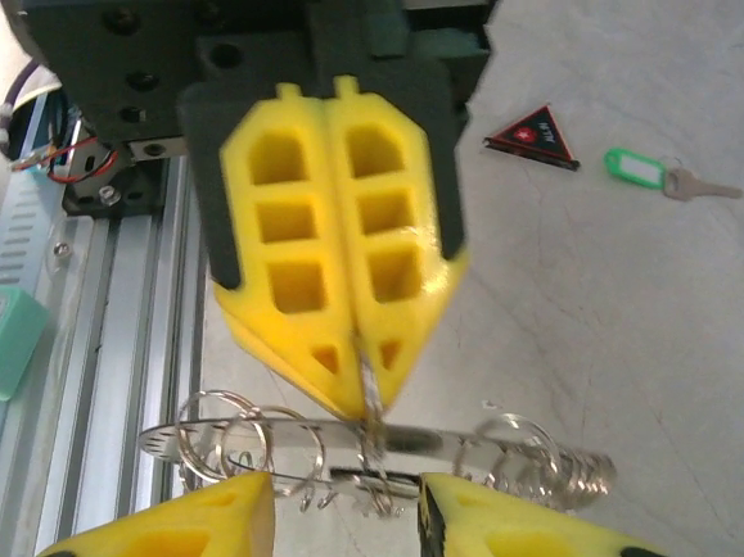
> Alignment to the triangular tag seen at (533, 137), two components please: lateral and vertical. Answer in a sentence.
Move the gripper 5.5 in right and 0.9 in up.
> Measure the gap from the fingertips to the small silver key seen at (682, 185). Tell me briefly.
About 14.7 in straight-line.
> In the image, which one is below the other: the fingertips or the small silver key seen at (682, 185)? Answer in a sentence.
The fingertips appear below the small silver key seen at (682, 185) in the image.
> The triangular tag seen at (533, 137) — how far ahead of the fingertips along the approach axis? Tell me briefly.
Still 12.6 in.
